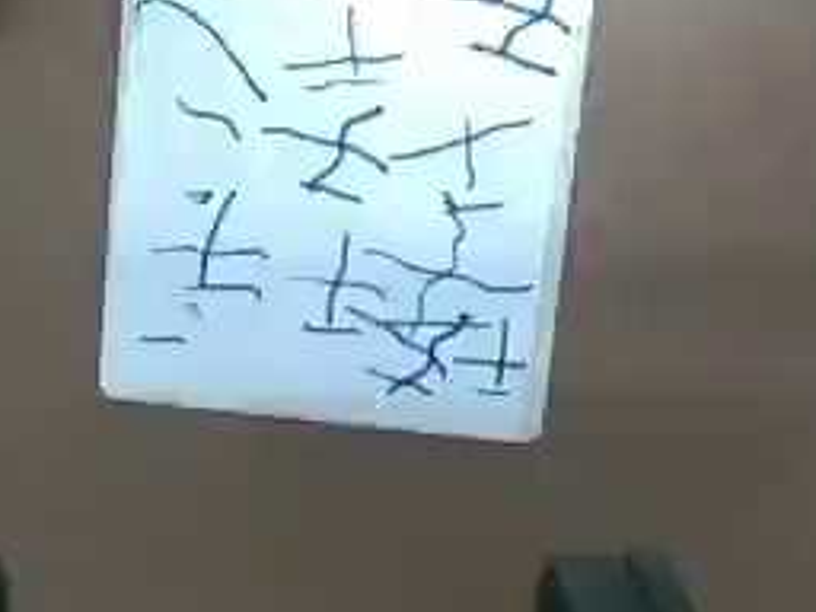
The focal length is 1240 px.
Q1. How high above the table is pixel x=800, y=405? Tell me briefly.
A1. Its height is 0 mm.

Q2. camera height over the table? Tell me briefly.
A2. The camera is at 592 mm.

